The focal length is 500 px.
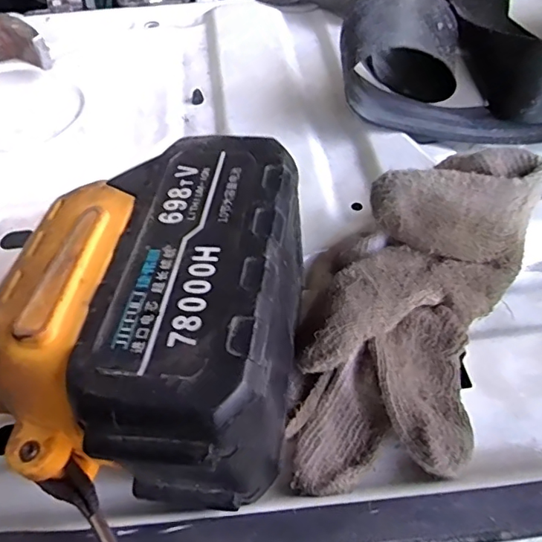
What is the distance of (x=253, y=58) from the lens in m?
0.341

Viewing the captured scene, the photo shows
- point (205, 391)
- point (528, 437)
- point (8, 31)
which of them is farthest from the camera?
point (8, 31)

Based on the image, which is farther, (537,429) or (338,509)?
(537,429)

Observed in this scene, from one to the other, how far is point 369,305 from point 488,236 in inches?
2.56

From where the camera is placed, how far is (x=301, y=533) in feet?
0.529

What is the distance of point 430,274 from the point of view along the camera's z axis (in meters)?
0.210

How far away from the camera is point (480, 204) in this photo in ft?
0.678

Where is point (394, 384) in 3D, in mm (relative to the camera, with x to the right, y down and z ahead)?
(45, 41, 183)

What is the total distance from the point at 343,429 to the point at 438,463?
0.035 metres

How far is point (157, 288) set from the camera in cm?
14.1

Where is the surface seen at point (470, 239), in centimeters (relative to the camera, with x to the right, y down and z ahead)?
(8.6, -1.4, 21.5)

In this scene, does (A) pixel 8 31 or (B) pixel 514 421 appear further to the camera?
(A) pixel 8 31

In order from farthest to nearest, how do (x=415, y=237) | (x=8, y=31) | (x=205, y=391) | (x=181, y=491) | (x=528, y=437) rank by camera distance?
(x=8, y=31), (x=415, y=237), (x=528, y=437), (x=181, y=491), (x=205, y=391)

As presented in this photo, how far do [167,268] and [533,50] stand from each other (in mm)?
267

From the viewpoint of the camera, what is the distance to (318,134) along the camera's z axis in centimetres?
29.8

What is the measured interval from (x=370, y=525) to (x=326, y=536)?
0.015 metres

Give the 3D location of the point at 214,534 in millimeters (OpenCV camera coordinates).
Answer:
(-18, 85, 162)

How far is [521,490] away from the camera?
0.166 m

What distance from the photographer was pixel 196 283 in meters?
0.140

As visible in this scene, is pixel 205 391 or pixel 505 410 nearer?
pixel 205 391

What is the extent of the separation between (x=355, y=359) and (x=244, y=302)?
79 millimetres

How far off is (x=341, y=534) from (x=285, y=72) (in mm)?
275

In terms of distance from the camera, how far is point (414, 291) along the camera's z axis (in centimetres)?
20.2
